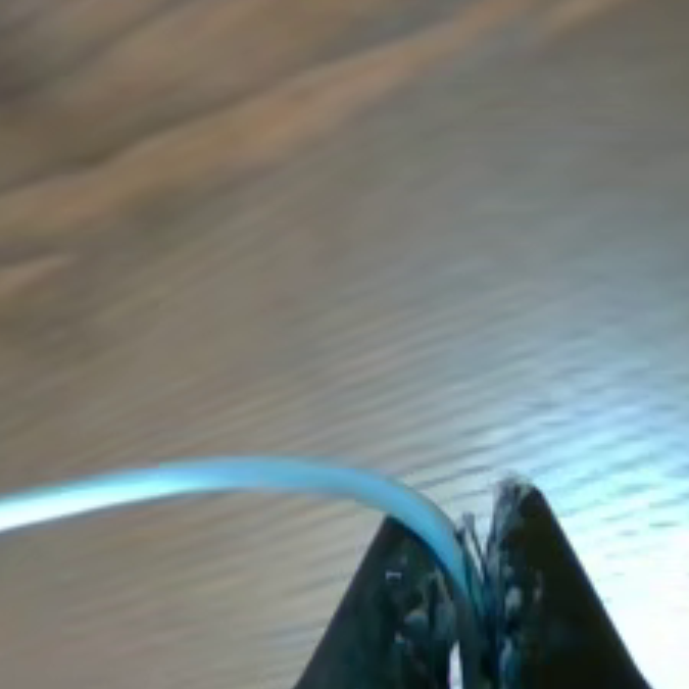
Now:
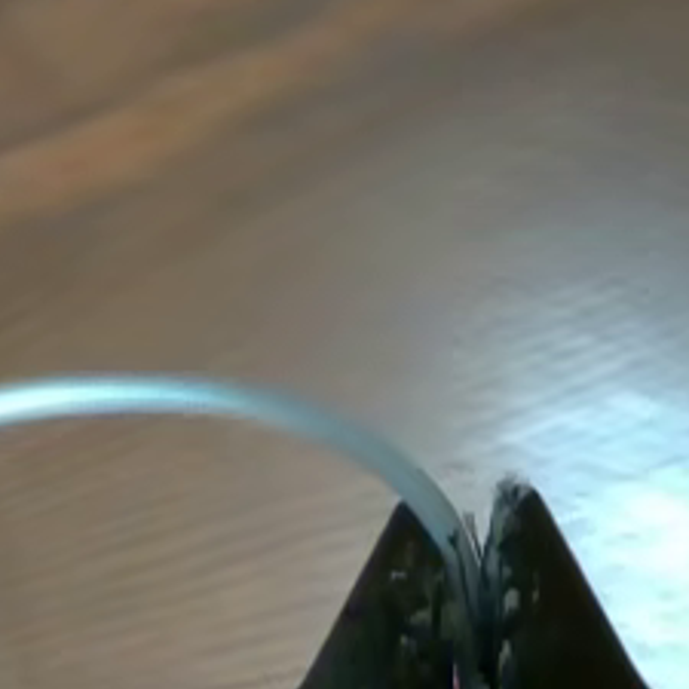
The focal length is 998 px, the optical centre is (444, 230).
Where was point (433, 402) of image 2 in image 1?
[524, 354]
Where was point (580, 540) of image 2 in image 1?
[650, 476]
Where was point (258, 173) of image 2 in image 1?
[382, 153]
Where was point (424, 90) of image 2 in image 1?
[531, 83]
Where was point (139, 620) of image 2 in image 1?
[236, 567]
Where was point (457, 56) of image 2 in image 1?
[561, 55]
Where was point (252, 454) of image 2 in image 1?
[357, 405]
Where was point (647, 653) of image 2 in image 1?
out of view
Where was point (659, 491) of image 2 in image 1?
out of view
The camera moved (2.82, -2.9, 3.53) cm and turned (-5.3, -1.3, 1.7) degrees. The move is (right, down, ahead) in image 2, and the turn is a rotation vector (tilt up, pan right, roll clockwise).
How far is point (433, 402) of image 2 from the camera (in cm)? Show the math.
Same point in image 1: (524, 354)
Lens distortion: small
Without the rotation = (524, 354) rotated by (5.3, 1.3, -1.7) degrees = (548, 258)
Parallax in y = 258 - 402 = -144 px
Pixels from centre = 258 - 230 = 28 px
Depth = (focal length · move down - pixels from centre · move ahead) / parallax = (998 · (-2.9) - 28 · 3.53) / (-144) = (-2894.2 - 98.84) / (-144) = -2993.04 / (-144) = 20.8 cm
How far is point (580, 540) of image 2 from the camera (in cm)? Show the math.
Same point in image 1: (650, 476)
Lens distortion: small
Without the rotation = (650, 476) rotated by (5.3, 1.3, -1.7) degrees = (676, 375)
Parallax in y = 375 - 540 = -165 px
Pixels from centre = 375 - 230 = 145 px
Depth = (focal length · move down - pixels from centre · move ahead) / parallax = (998 · (-2.9) - 145 · 3.53) / (-165) = (-2894.2 - 511.85) / (-165) = -3406.05 / (-165) = 20.6 cm
